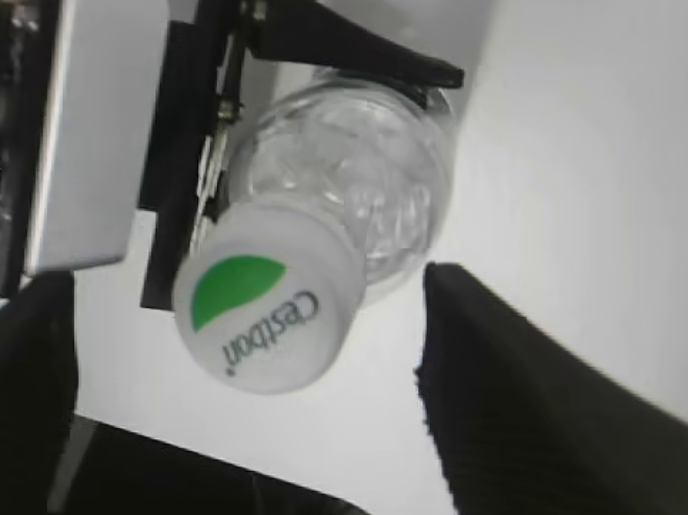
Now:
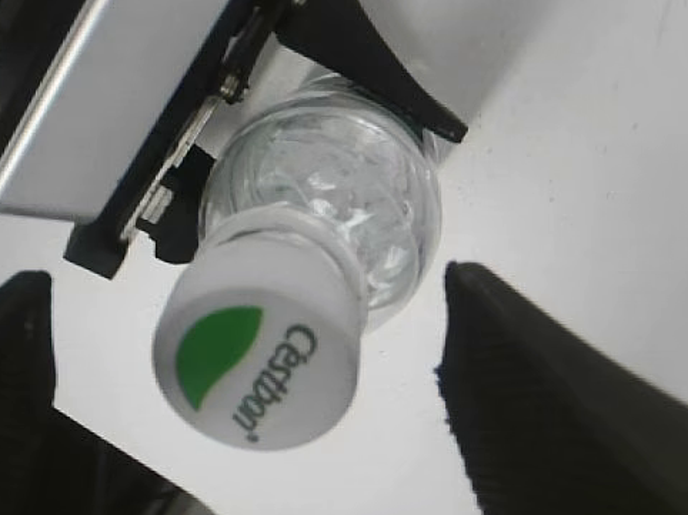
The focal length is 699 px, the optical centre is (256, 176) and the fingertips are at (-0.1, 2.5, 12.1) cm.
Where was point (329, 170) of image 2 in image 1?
[321, 152]
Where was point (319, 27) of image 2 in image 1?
[285, 33]
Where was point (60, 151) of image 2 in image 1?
[75, 207]
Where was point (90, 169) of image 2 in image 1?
[108, 213]
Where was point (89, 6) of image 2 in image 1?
[53, 87]
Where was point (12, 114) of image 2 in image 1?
[26, 193]
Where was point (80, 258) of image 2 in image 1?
[152, 303]
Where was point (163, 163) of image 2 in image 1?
[199, 196]
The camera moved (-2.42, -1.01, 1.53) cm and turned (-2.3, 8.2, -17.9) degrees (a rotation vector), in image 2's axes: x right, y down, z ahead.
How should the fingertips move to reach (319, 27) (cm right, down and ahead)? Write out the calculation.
In image 1: (285, 33)
Lens distortion: small
Without the rotation = (285, 33) rotated by (2.3, -8.2, 17.9) degrees = (234, 4)
Shift in x = 234 - 319 = -85 px
Pixels from centre = 234 - 256 = -22 px
Depth = (focal length * move right - pixels from centre * move ahead) / shift = (699 * (-2.42) - (-22) * 1.53) / (-85) = (-1691.58 - (-33.66)) / (-85) = -1657.92 / (-85) = 19.5 cm
Right of the camera = (x - centre x) * depth / focal length = (319 - 256) * 19.5 / 699 = 1.8 cm
Down from the camera = (y - centre y) * depth / focal length = (27 - 176) * 19.5 / 699 = -4.2 cm
Offset = (right, down, depth) - fingertips = (1.8, -4.2, 19.5) - (-0.1, 2.5, 12.1) = (1.9, -6.7, 7.4) cm
Between the fingers? no
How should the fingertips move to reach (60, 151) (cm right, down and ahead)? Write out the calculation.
In image 1: (75, 207)
Lens distortion: small
Without the rotation = (75, 207) rotated by (2.3, -8.2, 17.9) degrees = (-32, 104)
Shift in x = -32 - 60 = -92 px
Pixels from centre = -32 - 256 = -288 px
Depth = (focal length * move right - pixels from centre * move ahead) / shift = (699 * (-2.42) - (-288) * 1.53) / (-92) = (-1691.58 - (-440.64)) / (-92) = -1250.94 / (-92) = 13.6 cm
Right of the camera = (x - centre x) * depth / focal length = (60 - 256) * 13.6 / 699 = -3.8 cm
Down from the camera = (y - centre y) * depth / focal length = (151 - 176) * 13.6 / 699 = -0.5 cm
Offset = (right, down, depth) - fingertips = (-3.8, -0.5, 13.6) - (-0.1, 2.5, 12.1) = (-3.7, -3.0, 1.5) cm
Between the fingers? no
